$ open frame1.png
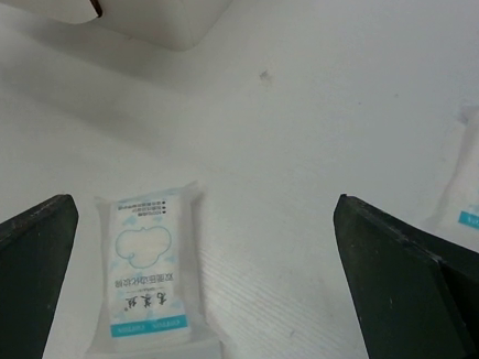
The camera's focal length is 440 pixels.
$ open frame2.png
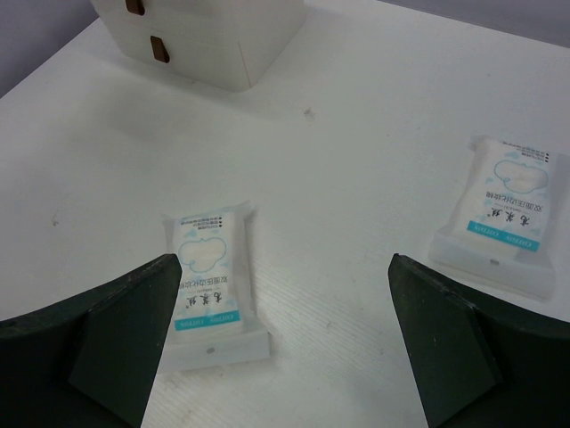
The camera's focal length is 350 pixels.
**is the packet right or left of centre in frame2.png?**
Right.

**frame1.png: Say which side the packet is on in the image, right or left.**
Left.

